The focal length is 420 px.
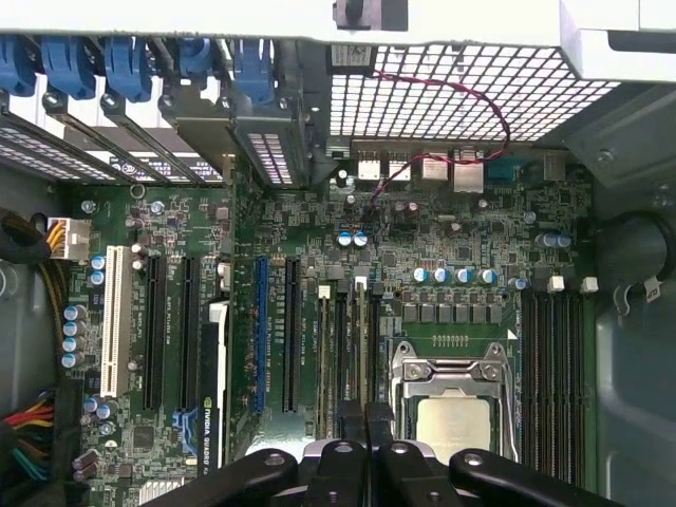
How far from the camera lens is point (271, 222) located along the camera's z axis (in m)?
0.256

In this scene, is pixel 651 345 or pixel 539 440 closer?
pixel 651 345

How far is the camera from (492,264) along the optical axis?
10.15 inches

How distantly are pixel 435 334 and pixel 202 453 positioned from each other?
145 mm

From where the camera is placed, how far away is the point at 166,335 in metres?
0.250

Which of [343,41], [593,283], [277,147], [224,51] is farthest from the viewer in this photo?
[593,283]

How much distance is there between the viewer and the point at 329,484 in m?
0.090

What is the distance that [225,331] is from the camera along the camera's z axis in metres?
0.183

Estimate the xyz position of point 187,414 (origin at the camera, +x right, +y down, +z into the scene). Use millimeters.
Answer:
(-84, 87, 235)

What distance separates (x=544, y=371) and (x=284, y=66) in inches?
8.83

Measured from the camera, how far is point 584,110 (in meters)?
0.183

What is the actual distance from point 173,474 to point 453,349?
183 millimetres

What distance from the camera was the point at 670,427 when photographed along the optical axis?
204 millimetres

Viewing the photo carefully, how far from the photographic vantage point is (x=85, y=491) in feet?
0.784

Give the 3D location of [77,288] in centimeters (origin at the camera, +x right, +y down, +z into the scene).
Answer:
(-15.5, 1.7, 24.9)

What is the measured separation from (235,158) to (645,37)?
0.154 metres

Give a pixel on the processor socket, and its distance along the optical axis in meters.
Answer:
(449, 413), 0.245 meters

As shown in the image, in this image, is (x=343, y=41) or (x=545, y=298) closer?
(x=343, y=41)
